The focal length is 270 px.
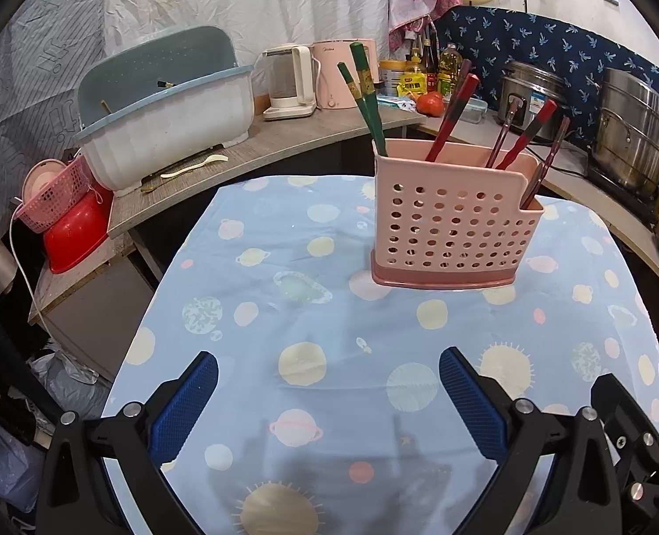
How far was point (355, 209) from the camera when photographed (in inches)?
15.46

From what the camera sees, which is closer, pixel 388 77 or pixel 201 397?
pixel 201 397

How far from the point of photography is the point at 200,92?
15.61 inches

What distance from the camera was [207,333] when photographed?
0.267m

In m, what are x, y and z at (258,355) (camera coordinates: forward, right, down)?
(0.248, -0.069, 0.086)

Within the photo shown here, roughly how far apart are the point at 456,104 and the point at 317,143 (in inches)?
16.01

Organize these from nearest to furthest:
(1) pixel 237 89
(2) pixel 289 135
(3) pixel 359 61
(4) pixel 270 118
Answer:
(3) pixel 359 61, (1) pixel 237 89, (2) pixel 289 135, (4) pixel 270 118

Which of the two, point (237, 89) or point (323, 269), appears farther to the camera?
point (237, 89)

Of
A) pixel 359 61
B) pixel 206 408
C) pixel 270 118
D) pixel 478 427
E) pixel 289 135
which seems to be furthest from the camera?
pixel 270 118

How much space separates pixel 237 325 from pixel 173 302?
0.101 metres

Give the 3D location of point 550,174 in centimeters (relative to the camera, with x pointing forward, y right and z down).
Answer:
(46.1, 53.0, -22.6)

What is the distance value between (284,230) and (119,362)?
60.6 cm

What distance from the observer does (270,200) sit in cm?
42.1

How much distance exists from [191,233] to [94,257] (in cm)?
30.1

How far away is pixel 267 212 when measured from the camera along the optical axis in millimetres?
403

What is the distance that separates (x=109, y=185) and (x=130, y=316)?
30.0 centimetres

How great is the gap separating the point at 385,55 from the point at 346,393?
120.7 centimetres

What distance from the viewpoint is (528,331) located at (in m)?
0.232

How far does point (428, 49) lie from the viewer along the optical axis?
771mm

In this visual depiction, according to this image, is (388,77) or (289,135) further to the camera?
(388,77)

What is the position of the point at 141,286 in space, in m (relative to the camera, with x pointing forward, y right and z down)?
(0.493, -0.414, 0.041)

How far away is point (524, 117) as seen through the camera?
1.950 feet

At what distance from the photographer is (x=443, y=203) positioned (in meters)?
0.219
